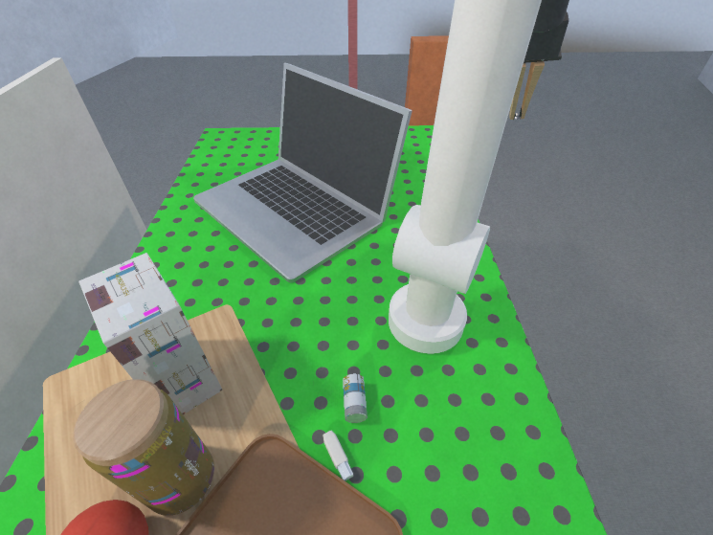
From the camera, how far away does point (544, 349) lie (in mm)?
1507

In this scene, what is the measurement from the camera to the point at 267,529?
0.37m

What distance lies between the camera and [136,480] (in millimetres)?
305

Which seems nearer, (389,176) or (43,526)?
(43,526)

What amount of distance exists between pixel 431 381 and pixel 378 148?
39.2 centimetres

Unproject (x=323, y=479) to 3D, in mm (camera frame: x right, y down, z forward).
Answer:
(-34, 223, 404)

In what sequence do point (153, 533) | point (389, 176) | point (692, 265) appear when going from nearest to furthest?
point (153, 533) → point (389, 176) → point (692, 265)

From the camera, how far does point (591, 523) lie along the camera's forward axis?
0.38 metres

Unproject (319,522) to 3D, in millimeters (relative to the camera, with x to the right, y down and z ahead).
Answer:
(-37, 250, 376)

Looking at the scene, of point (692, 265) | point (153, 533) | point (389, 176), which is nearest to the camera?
point (153, 533)

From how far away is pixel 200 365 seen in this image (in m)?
0.43

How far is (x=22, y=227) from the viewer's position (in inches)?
30.45

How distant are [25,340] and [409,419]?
80.6 centimetres

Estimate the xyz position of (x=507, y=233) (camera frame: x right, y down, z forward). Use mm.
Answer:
(796, -185, 2017)

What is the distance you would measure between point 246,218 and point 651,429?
1468 millimetres

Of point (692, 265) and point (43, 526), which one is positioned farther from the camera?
point (692, 265)

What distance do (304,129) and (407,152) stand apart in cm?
26.4

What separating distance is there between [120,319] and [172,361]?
0.07 m

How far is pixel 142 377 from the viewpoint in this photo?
38.1 cm

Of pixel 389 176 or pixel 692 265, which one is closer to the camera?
pixel 389 176

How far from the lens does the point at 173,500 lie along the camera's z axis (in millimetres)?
354

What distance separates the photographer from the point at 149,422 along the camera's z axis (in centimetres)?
29.5

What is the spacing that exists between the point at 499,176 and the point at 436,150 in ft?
7.41
